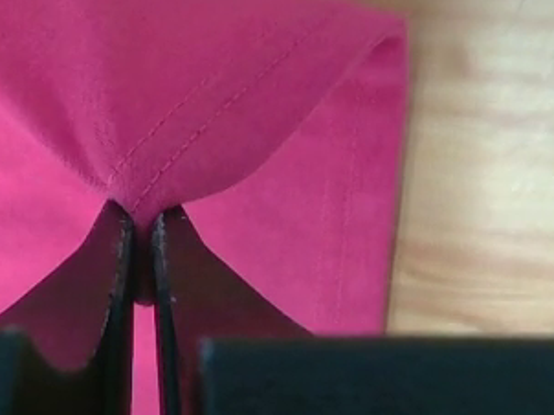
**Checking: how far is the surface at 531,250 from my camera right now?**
20.7 cm

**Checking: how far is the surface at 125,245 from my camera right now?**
11.3 cm

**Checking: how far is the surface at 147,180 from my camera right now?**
14.0 cm

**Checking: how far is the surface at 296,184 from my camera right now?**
21.0 cm

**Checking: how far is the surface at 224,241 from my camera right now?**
22.1 cm

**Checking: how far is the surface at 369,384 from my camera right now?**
3.5 cm

